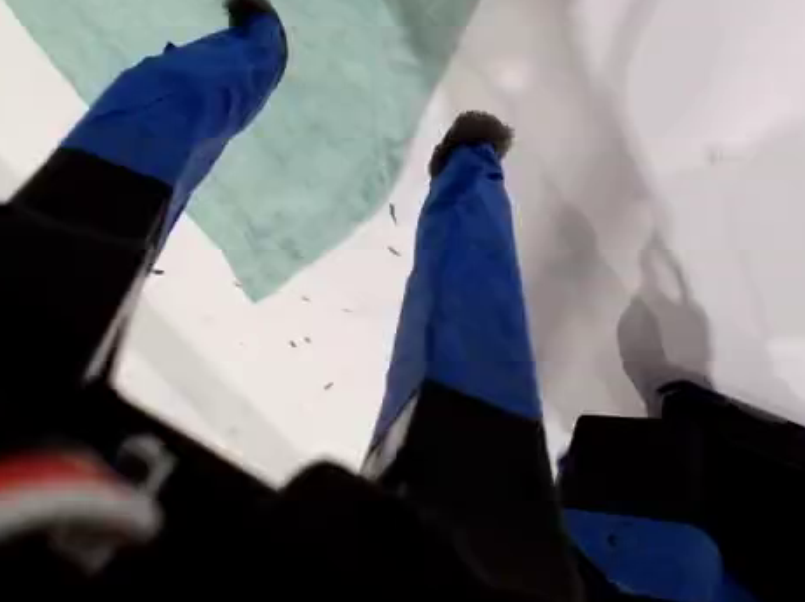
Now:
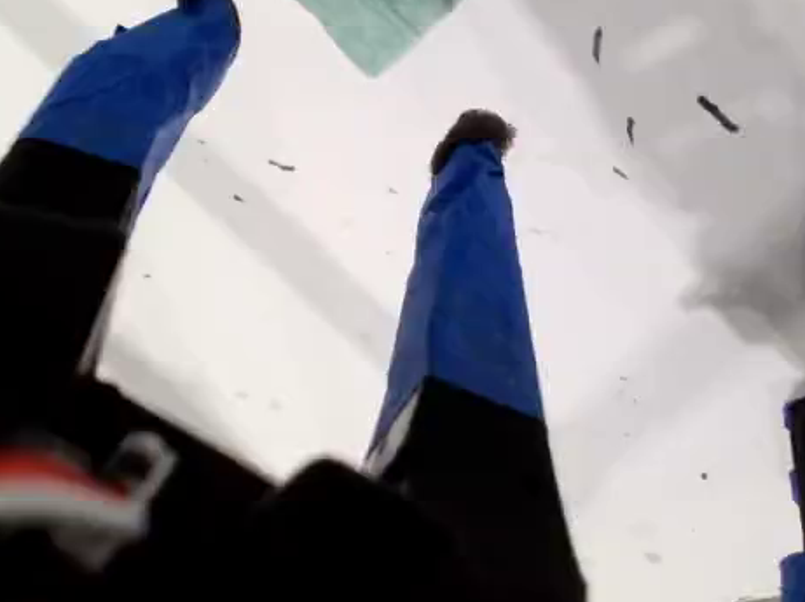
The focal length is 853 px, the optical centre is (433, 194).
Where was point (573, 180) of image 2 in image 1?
[356, 246]
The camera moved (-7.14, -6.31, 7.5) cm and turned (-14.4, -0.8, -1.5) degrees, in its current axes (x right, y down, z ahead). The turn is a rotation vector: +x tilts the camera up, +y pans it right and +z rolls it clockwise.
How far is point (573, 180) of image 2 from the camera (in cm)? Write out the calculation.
Same point in image 1: (356, 246)
Lens distortion: small
With the camera's turn undone = (356, 246) rotated by (14.4, 0.8, 1.5) degrees = (368, 28)
Disparity in x = 368 − 573 = -205 px
Pixels from centre = 368 − 433 = -65 px
Depth = (focal length × move right − pixels from centre × move ahead) / disparity = (853 × (-7.14) − (-65) × 7.5) / (-205) = (-6090.42 − (-487.5)) / (-205) = -5602.92 / (-205) = 27.3 cm
